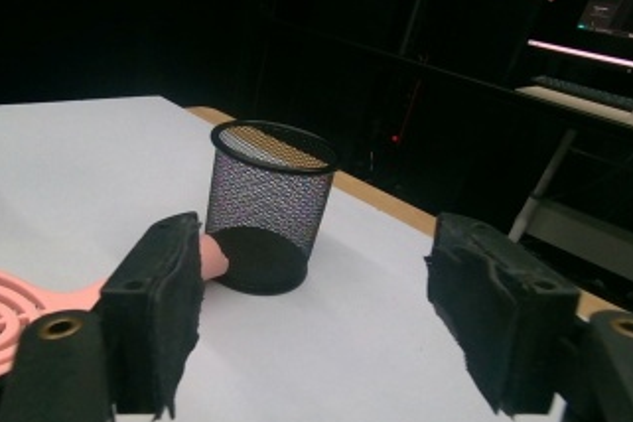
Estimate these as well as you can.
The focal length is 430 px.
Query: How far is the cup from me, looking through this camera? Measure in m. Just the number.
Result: 0.265
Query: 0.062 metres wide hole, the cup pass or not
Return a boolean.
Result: false
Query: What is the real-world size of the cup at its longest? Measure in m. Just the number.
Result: 0.126
